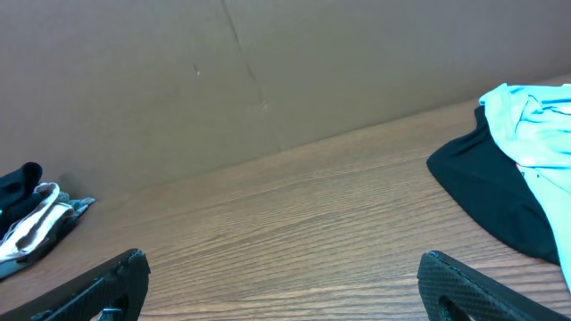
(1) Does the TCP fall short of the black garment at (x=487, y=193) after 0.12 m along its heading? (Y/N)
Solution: Y
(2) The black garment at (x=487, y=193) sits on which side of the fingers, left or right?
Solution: right
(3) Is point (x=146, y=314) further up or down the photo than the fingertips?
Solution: down
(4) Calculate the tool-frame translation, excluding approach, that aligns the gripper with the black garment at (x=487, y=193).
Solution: 0.229 m right; 0.098 m down
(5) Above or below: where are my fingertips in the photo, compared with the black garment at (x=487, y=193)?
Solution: below
